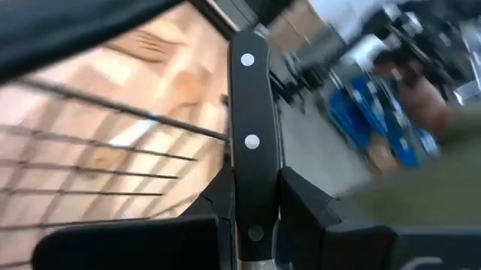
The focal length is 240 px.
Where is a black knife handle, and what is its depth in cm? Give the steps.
Location: (254, 142)
Endpoints: (231, 147), (278, 144)
Size in pixels = √((278 − 231)² + (147 − 144)²) = 47 px
Physical size ≈ 2.0 cm
Depth = focal length × physical size ÷ size in pixels = 240 × 2.0 ÷ 47 = 10.2 cm
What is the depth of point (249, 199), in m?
0.10
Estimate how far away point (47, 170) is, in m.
0.22
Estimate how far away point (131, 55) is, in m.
0.38
